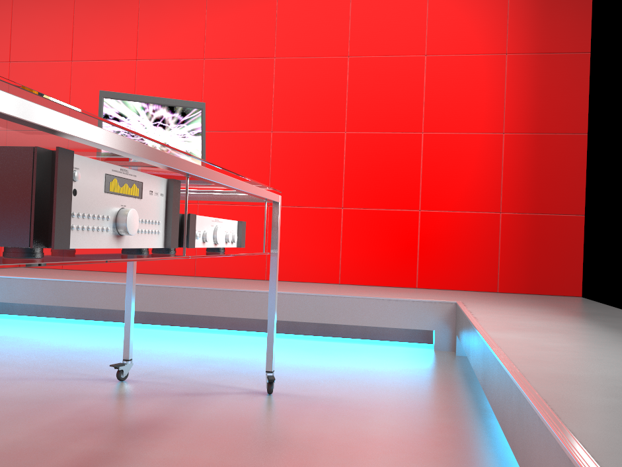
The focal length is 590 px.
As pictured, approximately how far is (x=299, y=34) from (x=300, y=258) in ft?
4.90

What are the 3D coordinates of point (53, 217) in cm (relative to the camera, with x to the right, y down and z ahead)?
(-36, -2, 81)

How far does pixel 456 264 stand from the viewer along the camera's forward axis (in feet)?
12.2

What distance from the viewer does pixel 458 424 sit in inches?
68.2

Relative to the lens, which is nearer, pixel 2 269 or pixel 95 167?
pixel 95 167

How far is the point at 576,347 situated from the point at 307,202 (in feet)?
7.92

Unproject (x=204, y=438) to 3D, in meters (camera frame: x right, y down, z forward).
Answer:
(-0.28, 0.53, 1.52)

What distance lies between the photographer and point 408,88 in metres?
3.80

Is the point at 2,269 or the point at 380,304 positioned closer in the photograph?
the point at 380,304

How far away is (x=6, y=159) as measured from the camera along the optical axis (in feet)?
2.70

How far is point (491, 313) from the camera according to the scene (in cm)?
249

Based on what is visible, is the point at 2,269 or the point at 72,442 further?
the point at 2,269

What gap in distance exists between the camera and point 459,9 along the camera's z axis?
12.3 ft

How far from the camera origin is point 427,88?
12.4ft

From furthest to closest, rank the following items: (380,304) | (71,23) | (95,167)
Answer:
(71,23)
(380,304)
(95,167)

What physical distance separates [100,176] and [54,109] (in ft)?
0.56

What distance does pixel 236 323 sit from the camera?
3340 millimetres

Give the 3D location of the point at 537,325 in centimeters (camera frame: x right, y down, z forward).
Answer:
(83, 34, 215)

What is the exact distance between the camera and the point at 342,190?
3.86 metres

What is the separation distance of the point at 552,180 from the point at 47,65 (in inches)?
141

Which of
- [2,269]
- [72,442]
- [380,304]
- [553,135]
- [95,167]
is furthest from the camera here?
[2,269]

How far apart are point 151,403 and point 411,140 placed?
254cm

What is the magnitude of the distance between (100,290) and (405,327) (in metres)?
1.69
